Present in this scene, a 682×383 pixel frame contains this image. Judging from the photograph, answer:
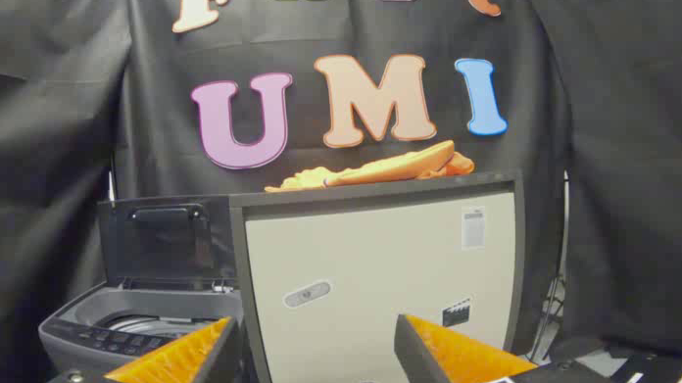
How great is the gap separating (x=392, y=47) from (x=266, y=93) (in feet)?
1.352

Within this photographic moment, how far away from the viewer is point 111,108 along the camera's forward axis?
72.6 cm

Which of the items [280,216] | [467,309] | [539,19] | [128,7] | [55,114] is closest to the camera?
[280,216]

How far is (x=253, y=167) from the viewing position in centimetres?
88.0

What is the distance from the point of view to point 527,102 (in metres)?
0.924

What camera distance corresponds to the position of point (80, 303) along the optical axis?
466 millimetres

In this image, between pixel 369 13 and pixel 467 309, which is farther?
pixel 369 13

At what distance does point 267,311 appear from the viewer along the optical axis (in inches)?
14.09

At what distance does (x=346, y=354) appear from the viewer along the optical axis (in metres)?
0.368

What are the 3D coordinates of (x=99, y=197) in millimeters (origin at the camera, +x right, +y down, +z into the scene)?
(-672, 22, 713)

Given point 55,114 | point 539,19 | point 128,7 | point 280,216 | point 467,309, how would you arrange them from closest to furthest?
point 280,216
point 467,309
point 55,114
point 128,7
point 539,19

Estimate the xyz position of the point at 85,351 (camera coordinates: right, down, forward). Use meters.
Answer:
(-0.349, 0.261, 0.282)

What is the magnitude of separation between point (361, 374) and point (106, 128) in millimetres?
921

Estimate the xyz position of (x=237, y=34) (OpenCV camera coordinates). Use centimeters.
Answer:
(-30.7, -54.8, 83.0)

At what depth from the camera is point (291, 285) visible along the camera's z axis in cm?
35.9

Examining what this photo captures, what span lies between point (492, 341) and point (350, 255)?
0.944ft

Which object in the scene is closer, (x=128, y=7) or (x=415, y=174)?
(x=415, y=174)

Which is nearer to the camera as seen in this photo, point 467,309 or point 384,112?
point 467,309

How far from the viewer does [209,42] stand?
0.828m

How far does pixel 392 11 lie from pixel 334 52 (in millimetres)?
277

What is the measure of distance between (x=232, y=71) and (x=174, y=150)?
319 mm

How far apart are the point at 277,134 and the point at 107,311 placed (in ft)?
2.266

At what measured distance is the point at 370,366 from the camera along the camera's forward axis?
1.224 ft
